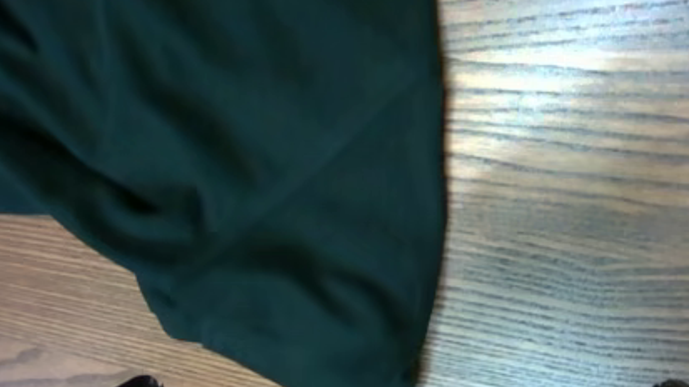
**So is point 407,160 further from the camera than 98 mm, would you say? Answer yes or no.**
Yes

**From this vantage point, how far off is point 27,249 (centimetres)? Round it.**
Around 33 cm

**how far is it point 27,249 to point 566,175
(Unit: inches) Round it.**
Around 12 in

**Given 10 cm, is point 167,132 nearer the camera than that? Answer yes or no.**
No

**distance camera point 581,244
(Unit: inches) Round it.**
Around 7 in

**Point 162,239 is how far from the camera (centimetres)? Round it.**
Around 25 cm

